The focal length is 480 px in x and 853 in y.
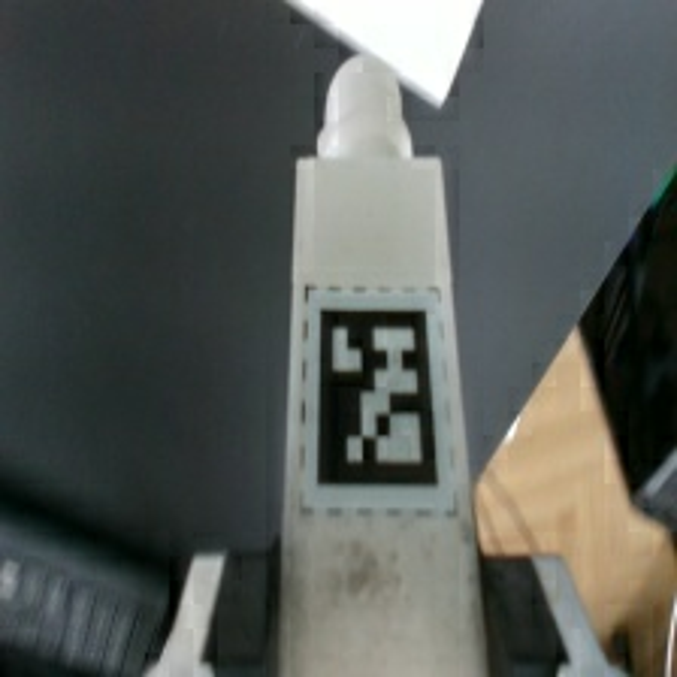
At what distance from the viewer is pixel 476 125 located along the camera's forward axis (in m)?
0.269

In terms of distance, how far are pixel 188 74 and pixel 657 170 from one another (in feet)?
0.887

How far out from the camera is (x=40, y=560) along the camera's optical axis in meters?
0.402

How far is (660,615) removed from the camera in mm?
1899

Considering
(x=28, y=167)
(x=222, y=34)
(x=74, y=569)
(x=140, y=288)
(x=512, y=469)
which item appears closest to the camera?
(x=222, y=34)

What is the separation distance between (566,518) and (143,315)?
161.3 cm

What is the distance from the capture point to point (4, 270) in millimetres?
306

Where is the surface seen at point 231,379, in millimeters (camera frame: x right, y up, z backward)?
(-81, -19, -346)

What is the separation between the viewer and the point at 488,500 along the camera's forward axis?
1580 mm

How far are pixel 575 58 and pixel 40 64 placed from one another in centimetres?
28.4

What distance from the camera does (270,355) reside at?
33.7cm

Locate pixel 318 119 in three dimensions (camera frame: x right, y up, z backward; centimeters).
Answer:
(-1.4, 6.7, -26.6)

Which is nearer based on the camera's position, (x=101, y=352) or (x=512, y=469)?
(x=101, y=352)

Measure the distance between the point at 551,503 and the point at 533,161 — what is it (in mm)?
1476

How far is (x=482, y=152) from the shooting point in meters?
0.276

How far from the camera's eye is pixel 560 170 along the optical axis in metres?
0.281

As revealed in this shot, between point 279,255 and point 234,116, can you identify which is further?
point 279,255

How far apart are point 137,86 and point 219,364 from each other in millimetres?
122

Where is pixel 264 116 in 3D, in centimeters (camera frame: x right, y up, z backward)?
(-4.4, 6.8, -26.6)

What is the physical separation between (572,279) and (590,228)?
2.4 cm

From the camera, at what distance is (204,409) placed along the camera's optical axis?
1.175ft

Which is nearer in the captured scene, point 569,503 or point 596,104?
point 596,104

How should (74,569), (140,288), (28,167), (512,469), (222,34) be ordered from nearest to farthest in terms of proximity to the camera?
1. (222,34)
2. (28,167)
3. (140,288)
4. (74,569)
5. (512,469)
